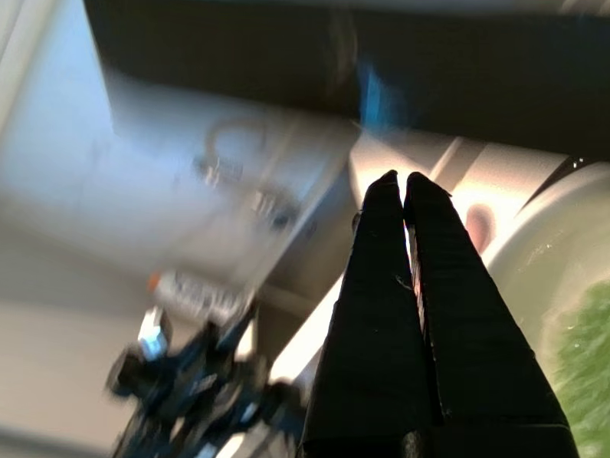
> So how far away from us is the point at (168, 420) in this picture? Tell me briefly.
The depth is 0.71 metres.
> How far does the point at (11, 250) lie from the point of view of this shot? Tell me briefly.
The depth is 1.29 metres.
> Tell me the distance from the viewpoint to the point at (55, 274). Tell me briefly.
Maybe 1.30 metres.
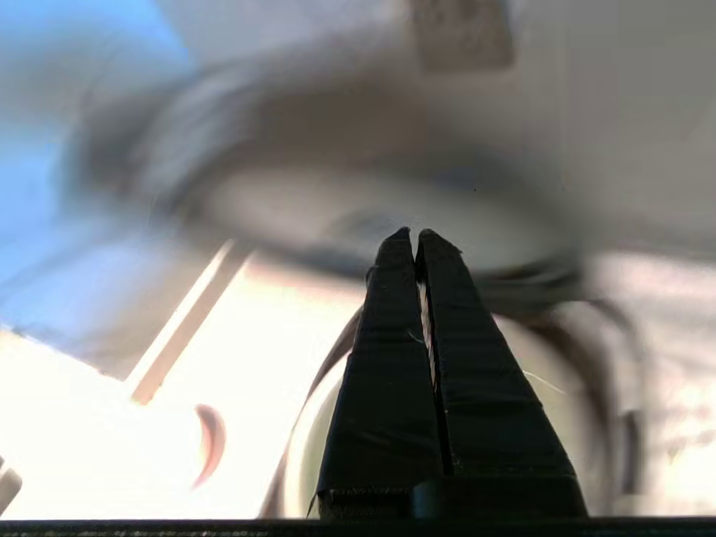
> So how far away from us is the point at (127, 115) in this picture? Tell me briefly.
The depth is 0.63 metres.
> How far does the point at (502, 145) lie from the point of view of this shot? Tell me briefly.
The depth is 0.52 metres.
> Tell me the distance from the viewpoint to the point at (213, 409). Tell me briefly.
Maybe 0.61 metres.
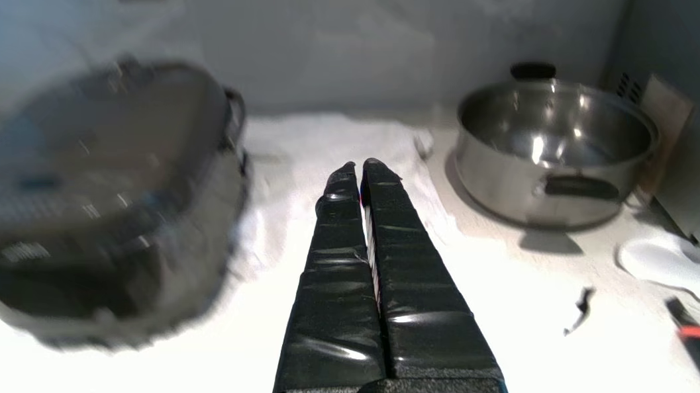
> So how far away from us is the point at (89, 367) in this picture? Tell me briefly.
The depth is 0.43 metres.
> How far does the point at (83, 190) lie from the point of view of this shot? Tell me briefly.
The depth is 0.36 metres.
> Tell me the distance from the viewpoint to the point at (534, 36). Tell me briefly.
Maybe 0.73 metres.
